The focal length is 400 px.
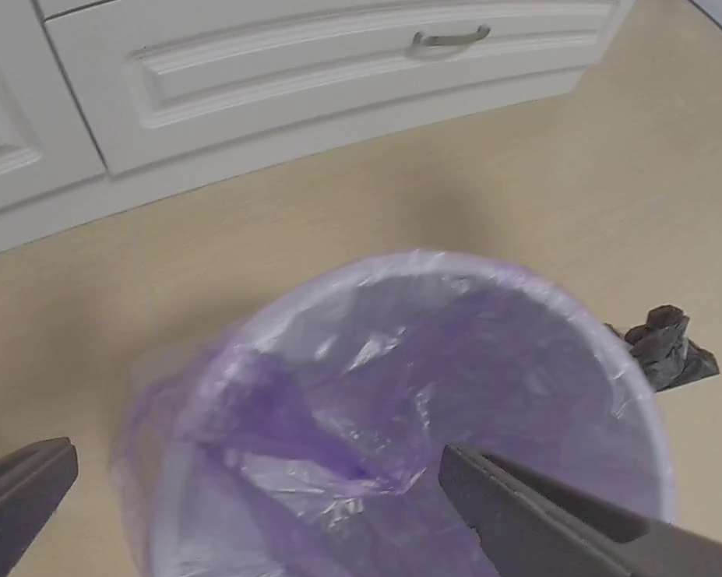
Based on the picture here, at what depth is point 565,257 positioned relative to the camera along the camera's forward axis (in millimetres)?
528

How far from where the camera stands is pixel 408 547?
0.26 m

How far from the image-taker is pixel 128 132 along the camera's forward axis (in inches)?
12.46

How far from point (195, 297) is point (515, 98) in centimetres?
58.6

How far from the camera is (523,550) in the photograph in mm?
68

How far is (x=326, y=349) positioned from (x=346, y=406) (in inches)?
2.49

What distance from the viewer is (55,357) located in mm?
338

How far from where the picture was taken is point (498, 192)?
1.810 ft

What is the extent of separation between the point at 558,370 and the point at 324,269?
0.29 metres

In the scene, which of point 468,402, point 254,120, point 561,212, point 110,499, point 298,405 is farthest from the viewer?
point 561,212

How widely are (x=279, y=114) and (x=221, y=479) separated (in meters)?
0.36

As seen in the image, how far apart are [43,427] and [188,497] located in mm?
307

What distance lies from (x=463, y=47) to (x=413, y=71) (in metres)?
0.08

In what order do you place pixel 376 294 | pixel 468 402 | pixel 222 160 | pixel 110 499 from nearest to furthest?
pixel 376 294
pixel 468 402
pixel 110 499
pixel 222 160

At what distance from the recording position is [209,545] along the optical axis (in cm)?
13.7

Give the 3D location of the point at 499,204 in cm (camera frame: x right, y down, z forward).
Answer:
(19.0, -11.0, 54.4)

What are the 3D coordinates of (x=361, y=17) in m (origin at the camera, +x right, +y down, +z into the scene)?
(0.012, -0.257, 0.341)

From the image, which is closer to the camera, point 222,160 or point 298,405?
point 298,405

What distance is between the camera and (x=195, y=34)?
27.0cm

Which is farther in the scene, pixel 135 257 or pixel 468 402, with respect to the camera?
pixel 135 257

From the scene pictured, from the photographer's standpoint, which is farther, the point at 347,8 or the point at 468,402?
the point at 347,8

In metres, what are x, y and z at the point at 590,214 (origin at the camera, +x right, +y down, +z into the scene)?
(0.344, -0.101, 0.575)

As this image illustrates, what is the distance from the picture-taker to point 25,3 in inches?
6.62
